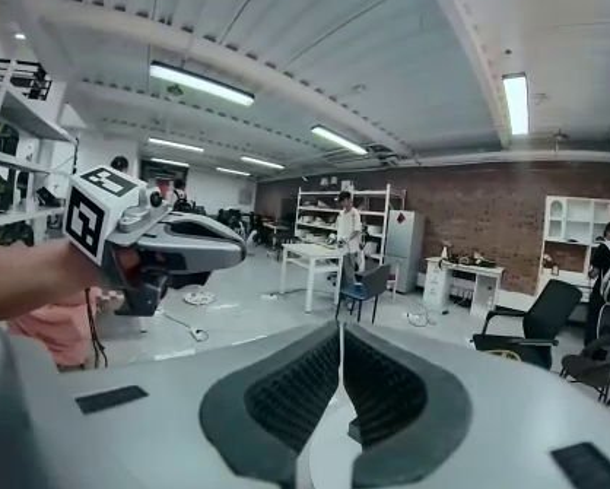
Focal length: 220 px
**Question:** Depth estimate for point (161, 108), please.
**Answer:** 355.1 cm.

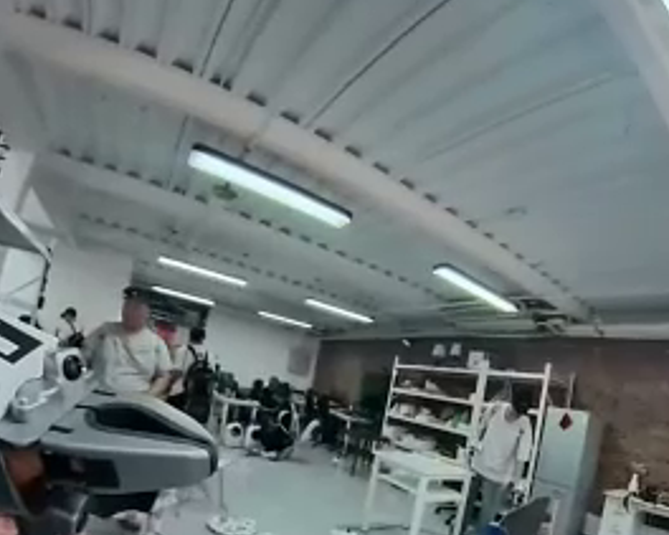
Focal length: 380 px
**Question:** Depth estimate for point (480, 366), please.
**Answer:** 518.1 cm.

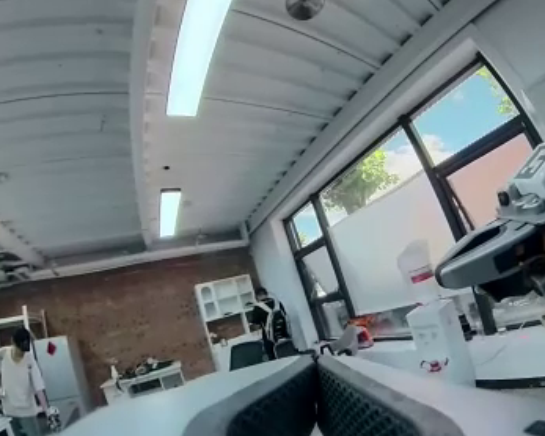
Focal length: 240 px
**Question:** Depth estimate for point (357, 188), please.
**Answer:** 310.6 cm.

